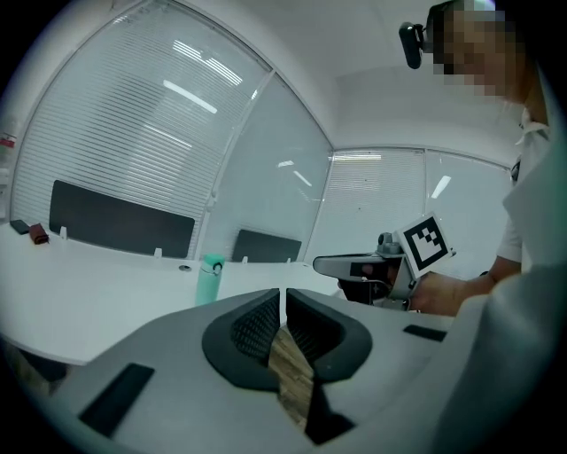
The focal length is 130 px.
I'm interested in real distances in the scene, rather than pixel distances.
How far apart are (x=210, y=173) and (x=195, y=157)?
0.410 ft

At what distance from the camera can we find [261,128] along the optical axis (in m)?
0.871

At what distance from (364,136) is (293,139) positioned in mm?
1087

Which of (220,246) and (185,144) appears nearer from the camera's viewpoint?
(185,144)

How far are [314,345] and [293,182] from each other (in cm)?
126.8

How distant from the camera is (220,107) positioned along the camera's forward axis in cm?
62.4

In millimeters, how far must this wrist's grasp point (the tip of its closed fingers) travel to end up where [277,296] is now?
17

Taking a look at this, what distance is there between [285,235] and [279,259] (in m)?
0.241

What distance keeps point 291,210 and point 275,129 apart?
733mm

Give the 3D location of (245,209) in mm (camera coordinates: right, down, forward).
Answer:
(-263, -104, 930)

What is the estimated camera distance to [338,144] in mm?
1645

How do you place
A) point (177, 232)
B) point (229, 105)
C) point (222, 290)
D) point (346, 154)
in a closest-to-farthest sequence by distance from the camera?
point (222, 290) < point (177, 232) < point (229, 105) < point (346, 154)

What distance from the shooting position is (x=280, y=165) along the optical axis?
1.081 m

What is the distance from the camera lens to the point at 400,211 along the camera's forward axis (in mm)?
1100

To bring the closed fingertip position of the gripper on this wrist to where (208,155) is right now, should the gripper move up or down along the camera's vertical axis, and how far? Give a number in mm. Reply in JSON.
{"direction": "up", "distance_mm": 452}

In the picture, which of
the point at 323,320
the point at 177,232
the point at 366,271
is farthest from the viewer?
the point at 177,232

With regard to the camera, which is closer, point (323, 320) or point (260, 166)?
point (323, 320)

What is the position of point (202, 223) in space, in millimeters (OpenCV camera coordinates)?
(-469, -2, 714)

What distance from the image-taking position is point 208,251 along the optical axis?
0.784 meters

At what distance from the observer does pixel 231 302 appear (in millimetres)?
78

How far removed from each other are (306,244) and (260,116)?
1.409 m

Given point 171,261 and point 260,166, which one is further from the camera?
point 260,166

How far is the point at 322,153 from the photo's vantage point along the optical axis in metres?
1.526

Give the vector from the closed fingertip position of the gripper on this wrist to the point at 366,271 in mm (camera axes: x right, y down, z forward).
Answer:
(101, 8, 42)

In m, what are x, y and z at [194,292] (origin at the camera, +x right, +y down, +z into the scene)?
(-0.349, 0.269, 0.440)

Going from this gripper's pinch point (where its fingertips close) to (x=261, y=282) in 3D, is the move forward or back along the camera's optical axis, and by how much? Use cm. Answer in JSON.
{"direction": "forward", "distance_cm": 64.3}

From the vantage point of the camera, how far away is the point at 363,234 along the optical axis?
51.21 inches
